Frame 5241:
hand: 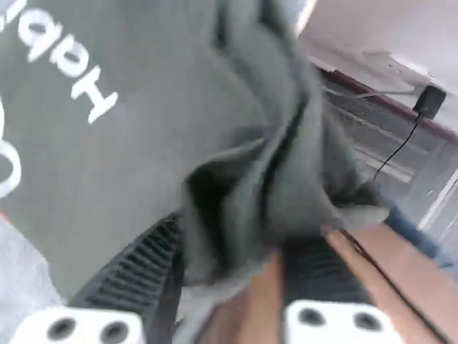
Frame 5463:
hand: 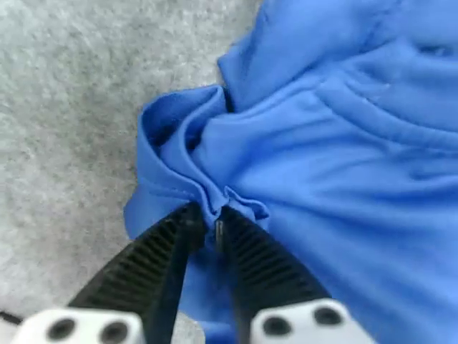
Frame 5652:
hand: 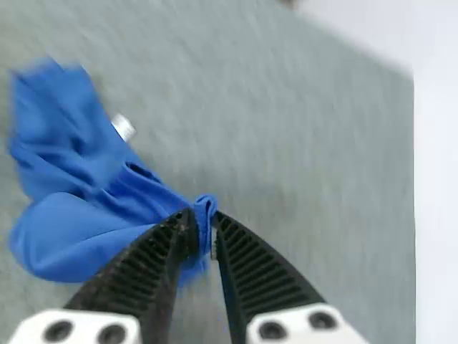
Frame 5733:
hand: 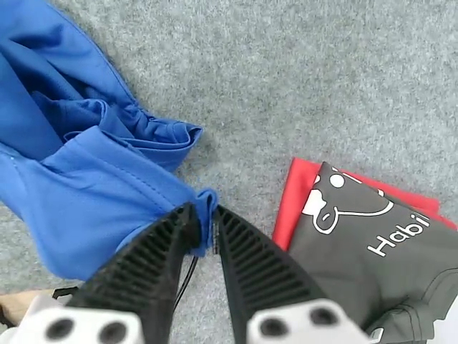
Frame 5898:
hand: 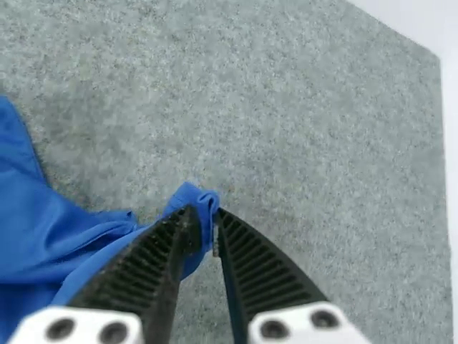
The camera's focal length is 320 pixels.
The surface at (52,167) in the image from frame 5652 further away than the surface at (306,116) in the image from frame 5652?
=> no
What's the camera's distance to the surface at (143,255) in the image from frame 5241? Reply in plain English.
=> The camera sees the surface at (143,255) in the image from frame 5241 at a depth of 99mm.
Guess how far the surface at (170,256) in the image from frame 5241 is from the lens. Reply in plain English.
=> The distance between the lens and the surface at (170,256) in the image from frame 5241 is 102mm.
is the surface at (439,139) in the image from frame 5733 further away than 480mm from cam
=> no
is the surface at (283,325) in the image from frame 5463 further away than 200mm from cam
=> no
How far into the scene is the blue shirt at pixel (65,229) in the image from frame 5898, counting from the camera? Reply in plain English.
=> From where the picture was taken, the blue shirt at pixel (65,229) in the image from frame 5898 is about 205mm away.
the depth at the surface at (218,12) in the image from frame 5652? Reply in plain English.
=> The surface at (218,12) in the image from frame 5652 appears at a camera distance of 405mm.
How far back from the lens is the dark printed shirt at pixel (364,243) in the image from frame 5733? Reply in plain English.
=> Looking through the camera, the dark printed shirt at pixel (364,243) in the image from frame 5733 is about 277mm away.
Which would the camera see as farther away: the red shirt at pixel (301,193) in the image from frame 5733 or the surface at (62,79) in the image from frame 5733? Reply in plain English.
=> In terms of distance to the camera, between the red shirt at pixel (301,193) in the image from frame 5733 and the surface at (62,79) in the image from frame 5733 the larger belongs to the red shirt at pixel (301,193) in the image from frame 5733.
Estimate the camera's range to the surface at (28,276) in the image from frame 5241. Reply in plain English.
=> The camera's distance to the surface at (28,276) in the image from frame 5241 comes out to 210mm.
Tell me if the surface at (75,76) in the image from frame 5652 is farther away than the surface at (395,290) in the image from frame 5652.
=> no
